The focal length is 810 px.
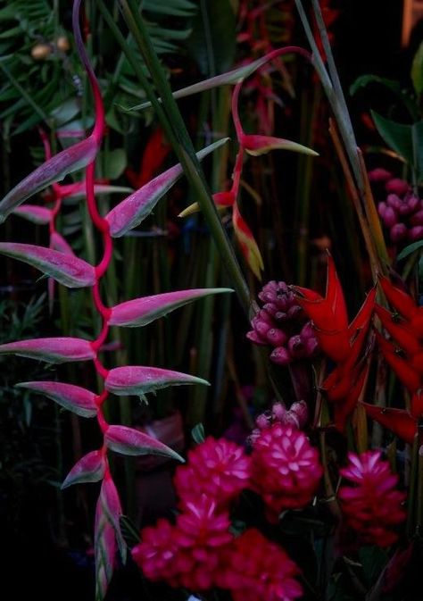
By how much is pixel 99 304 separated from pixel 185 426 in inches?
26.0

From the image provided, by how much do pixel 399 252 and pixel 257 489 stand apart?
24cm

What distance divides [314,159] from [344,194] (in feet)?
0.27

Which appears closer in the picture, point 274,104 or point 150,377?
point 150,377

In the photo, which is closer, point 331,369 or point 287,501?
point 287,501

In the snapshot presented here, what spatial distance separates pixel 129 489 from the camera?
3.15ft

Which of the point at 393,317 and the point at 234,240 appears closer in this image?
the point at 393,317

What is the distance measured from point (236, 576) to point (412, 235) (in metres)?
0.29

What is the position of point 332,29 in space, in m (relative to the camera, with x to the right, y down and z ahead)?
(0.18, -0.40, 1.21)

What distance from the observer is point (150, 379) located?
0.49 meters

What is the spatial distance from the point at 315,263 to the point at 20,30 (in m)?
0.57

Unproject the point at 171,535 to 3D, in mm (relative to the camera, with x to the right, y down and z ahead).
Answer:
(-24, 139, 478)

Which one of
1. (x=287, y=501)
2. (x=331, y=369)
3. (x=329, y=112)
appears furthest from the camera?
(x=329, y=112)

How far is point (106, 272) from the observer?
0.95m

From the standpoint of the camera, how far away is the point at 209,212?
1.63ft

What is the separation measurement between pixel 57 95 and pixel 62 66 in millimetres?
37

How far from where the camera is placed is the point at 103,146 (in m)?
1.05

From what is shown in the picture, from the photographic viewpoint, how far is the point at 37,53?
0.92 metres

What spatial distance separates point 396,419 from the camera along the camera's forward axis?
527 millimetres

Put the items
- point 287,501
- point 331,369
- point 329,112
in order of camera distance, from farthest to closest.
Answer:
point 329,112, point 331,369, point 287,501

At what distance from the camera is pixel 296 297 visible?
0.47 metres

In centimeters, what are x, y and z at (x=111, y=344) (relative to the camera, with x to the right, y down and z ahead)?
(-12, 5, 98)

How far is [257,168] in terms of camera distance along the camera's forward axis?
119 centimetres
